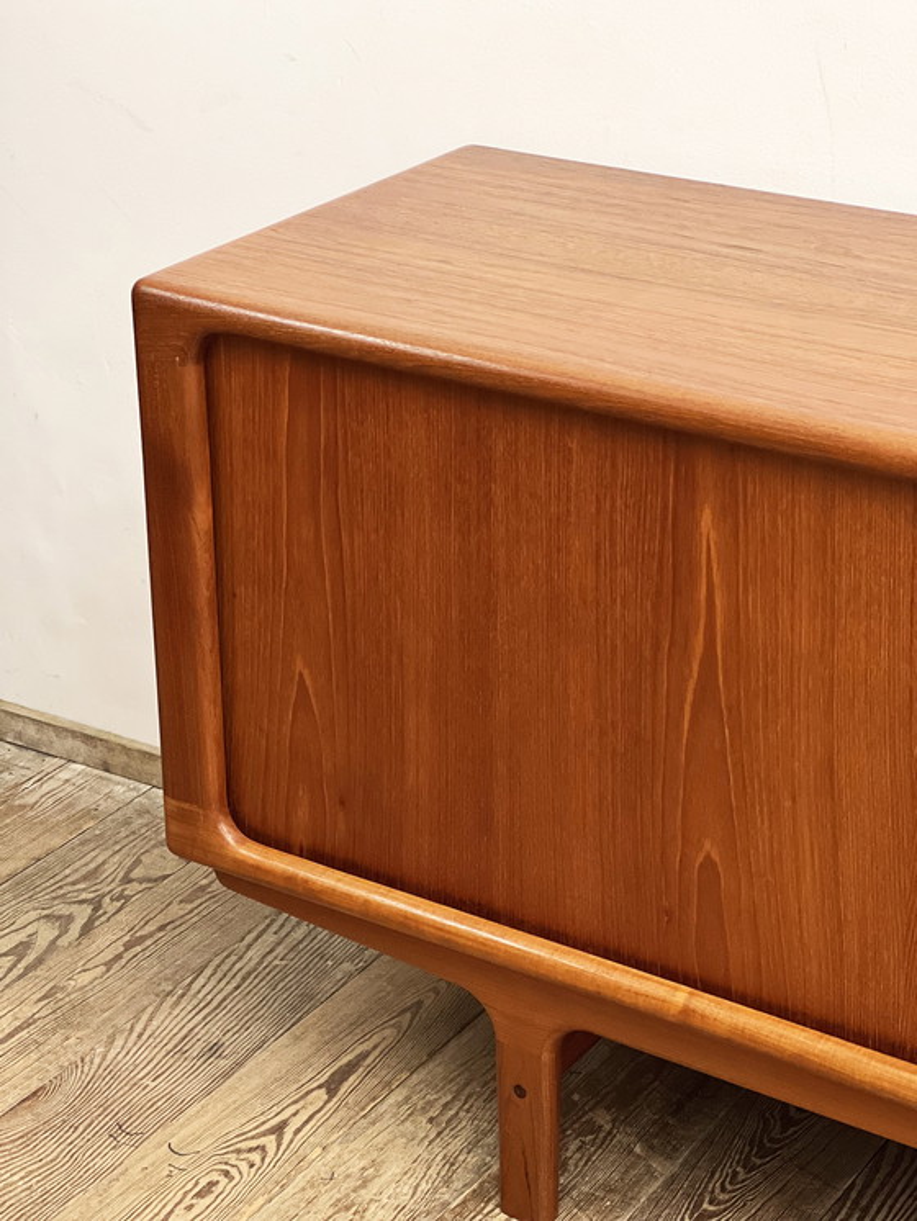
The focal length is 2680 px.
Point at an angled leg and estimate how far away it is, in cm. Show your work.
Location: (528, 1118)
Edges: (523, 1022), (531, 1220)
Apparent span = sqrt((531 - 523)**2 + (1220 - 1022)**2) = 198 px
True span ~ 16.0 cm
Depth = focal length * true span / apparent span = 2680 * 16.0 / 198 = 216.6 cm
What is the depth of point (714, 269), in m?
2.00
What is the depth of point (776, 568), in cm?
183.1
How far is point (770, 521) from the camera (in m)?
1.82
